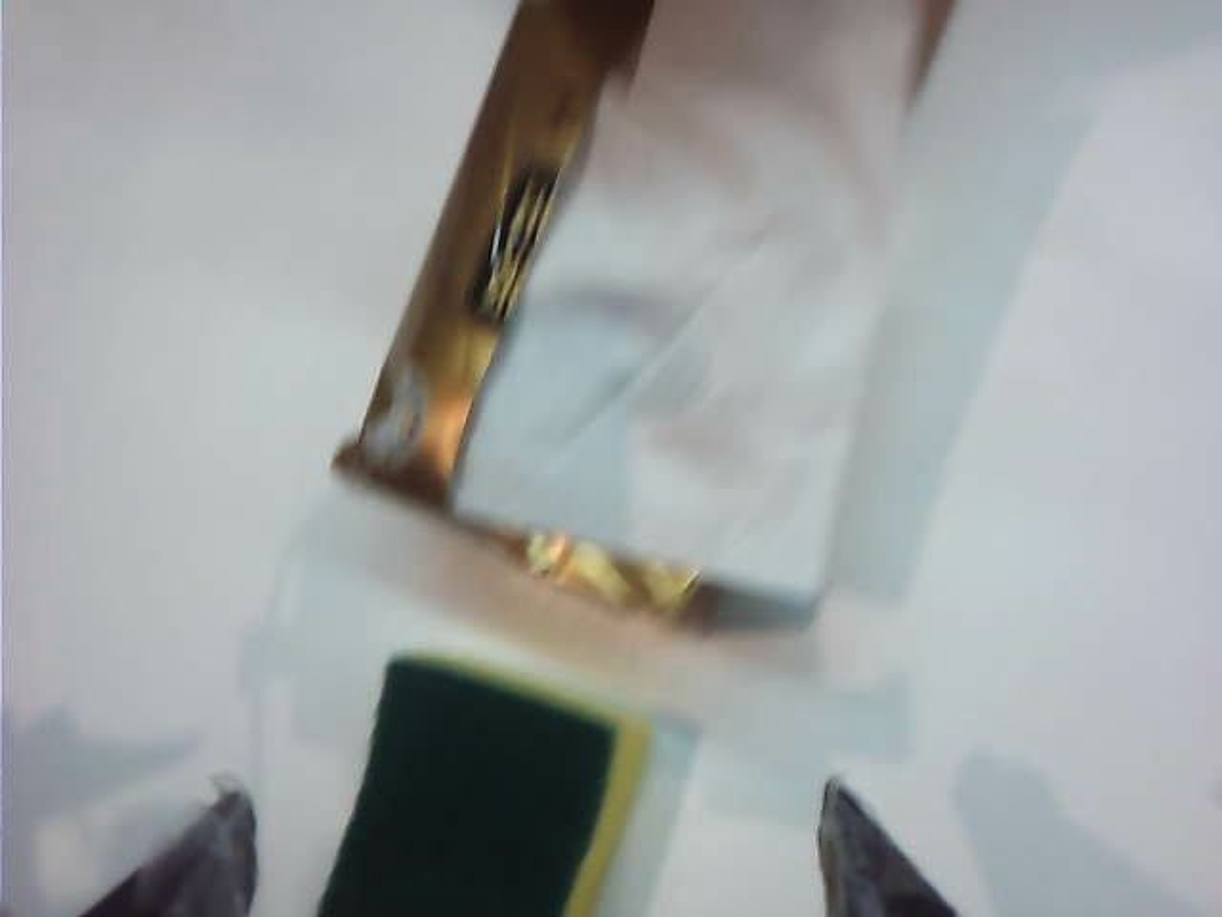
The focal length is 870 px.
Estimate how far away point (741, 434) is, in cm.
19.3
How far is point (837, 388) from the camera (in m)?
0.19
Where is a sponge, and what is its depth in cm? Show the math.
Pixel: (499, 788)
Opposite edges: (364, 780), (614, 851)
Apparent size = √((614 − 364)² + (851 − 780)²) = 260 px
Real size ≈ 7.0 cm
Distance = focal length × real size ÷ apparent size = 870 × 7.0 ÷ 260 = 23.4 cm
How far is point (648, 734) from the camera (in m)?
0.24
